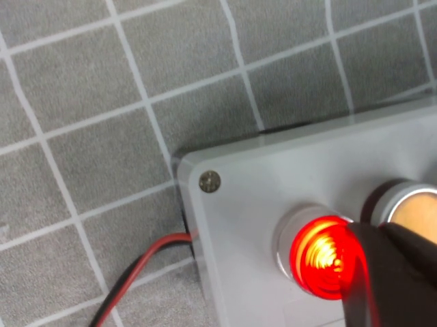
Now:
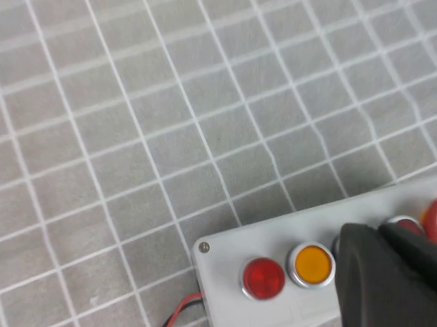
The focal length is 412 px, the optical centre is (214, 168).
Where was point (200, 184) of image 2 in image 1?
[192, 36]
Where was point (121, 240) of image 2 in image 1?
[44, 130]
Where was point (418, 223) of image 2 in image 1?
out of view
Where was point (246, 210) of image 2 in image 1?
[270, 90]
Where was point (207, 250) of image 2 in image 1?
[216, 187]
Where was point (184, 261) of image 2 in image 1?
[160, 172]
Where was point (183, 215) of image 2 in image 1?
[160, 92]
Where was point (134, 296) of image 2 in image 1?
[73, 226]
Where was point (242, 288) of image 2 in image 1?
[281, 261]
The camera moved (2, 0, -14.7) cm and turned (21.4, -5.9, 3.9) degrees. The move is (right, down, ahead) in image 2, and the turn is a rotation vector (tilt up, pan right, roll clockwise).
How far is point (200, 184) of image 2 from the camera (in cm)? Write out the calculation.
Same point in image 1: (192, 36)
Lens distortion: small
Without the rotation = (192, 36) rotated by (-21.4, 5.9, -3.9) degrees = (232, 195)
Parallax in x = 232 - 200 = 32 px
Pixels from centre = 232 - 214 = 18 px
Depth = (focal length * move right - pixels from centre * move ahead) / parallax = (412 * 2 - 18 * (-14.7)) / 32 = (824 - (-264.6)) / 32 = 1088.6 / 32 = 34.0 cm
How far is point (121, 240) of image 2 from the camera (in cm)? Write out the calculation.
Same point in image 1: (44, 130)
Lens distortion: small
Without the rotation = (44, 130) rotated by (-21.4, 5.9, -3.9) degrees = (89, 296)
Parallax in y = 296 - 240 = 56 px
Pixels from centre = 296 - 168 = 128 px
Depth = (focal length * move down - pixels from centre * move ahead) / parallax = (412 * 0 - 128 * (-14.7)) / 56 = (0 - (-1881.6)) / 56 = 1881.6 / 56 = 33.6 cm
